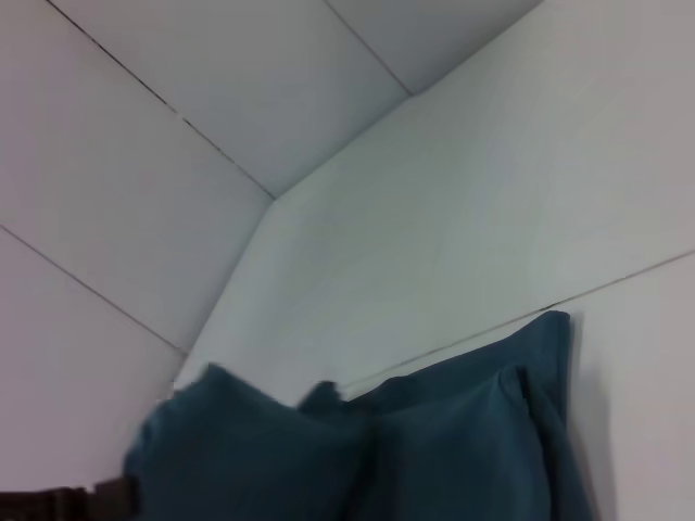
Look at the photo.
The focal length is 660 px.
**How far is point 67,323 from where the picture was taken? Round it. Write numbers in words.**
Ninety-seven centimetres.

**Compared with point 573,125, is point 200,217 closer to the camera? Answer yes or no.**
No.

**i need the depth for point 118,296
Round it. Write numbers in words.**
One hundred four centimetres.

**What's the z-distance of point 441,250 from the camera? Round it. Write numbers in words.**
Sixty-four centimetres.

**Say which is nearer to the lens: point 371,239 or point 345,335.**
Point 345,335.

